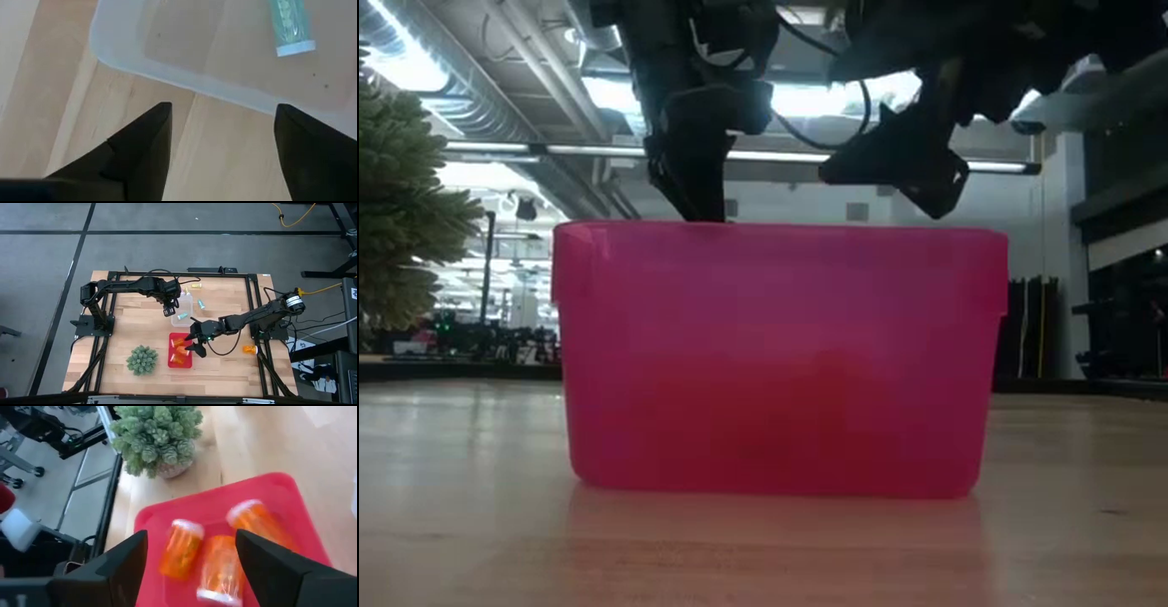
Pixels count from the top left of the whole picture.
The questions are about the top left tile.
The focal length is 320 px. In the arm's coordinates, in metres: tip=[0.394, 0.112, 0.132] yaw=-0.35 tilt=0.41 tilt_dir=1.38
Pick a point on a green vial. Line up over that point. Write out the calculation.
Green vial: pixel (287, 8)
Going straight down, the gripper lands at: (222, 100)
Gap right in the image ≈ 0.046 m
Gap up in the image ≈ 0.064 m
Image right, in the arm's axes = (cos(yaw), sin(yaw)) = (cos(-0.35), sin(-0.35)) = (0.939, -0.343)
Image up, in the arm's axes = (-sin(yaw), cos(yaw)) = (0.343, 0.939)
Move = gap right × image right + gap up × image up = 0.046 × (0.939, -0.343) + 0.064 × (0.343, 0.939) = (0.065, 0.044) m
New position = tip + move = (0.394, 0.112) + (0.065, 0.044) = (0.459, 0.156) m
Length of the move = √(0.065² + 0.044²) = 0.078 m
Lined up already (within 0.02 m)? 0.078 ≥ 0.02, so no
